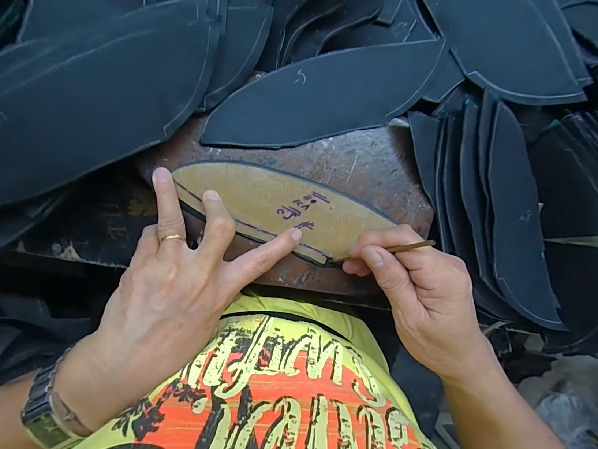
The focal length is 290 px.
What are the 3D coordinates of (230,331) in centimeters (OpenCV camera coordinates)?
(-5.3, 8.3, 22.7)

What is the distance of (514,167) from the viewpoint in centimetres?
27.4

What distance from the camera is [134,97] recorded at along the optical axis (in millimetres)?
206

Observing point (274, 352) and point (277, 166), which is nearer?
point (274, 352)

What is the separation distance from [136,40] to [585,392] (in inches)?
72.85

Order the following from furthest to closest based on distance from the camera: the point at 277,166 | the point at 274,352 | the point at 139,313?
the point at 277,166 > the point at 274,352 > the point at 139,313

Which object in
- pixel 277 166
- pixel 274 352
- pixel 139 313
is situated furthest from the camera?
pixel 277 166

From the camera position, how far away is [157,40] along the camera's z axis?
0.20m

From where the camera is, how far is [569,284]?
0.29 metres

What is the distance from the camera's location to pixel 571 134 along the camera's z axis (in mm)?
250

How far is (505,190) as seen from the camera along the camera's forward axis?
10.69 inches

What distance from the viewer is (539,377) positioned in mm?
1225

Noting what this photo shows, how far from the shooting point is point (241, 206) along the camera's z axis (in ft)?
0.81

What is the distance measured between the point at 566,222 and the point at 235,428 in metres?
0.33

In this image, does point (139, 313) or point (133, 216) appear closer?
point (139, 313)

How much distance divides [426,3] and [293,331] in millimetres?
312

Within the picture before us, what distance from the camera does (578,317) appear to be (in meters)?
0.28

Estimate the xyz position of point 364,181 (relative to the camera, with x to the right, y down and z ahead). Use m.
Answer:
(0.061, -0.039, 0.269)

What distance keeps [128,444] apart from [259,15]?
29.0cm

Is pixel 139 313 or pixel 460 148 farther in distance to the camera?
pixel 460 148

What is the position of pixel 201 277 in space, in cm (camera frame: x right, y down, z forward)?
(-6.6, 3.6, 19.7)

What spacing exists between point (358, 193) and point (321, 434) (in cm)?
18.5
